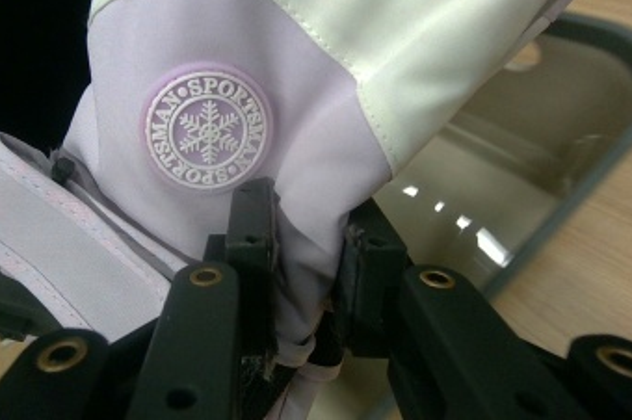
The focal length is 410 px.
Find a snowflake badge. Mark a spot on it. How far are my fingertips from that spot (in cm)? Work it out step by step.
Where the fingertips would meet: pixel (289, 220), depth ≈ 11.2 cm
Snowflake badge: pixel (207, 116), depth ≈ 8.4 cm
Ahead = object depth - fingertip depth = 8.4 - 11.2 = -2.8 cm
Right of the fingertips ≈ -1.9 cm
Down from the fingertips ≈ -2.3 cm
Distance = sqrt(ahead^2 + right^2 + down^2) = sqrt((-2.8)^2 + (-1.9)^2 + (-2.3)^2) = 4.1 cm
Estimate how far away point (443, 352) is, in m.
0.053
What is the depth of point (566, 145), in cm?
22.0
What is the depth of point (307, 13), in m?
0.078
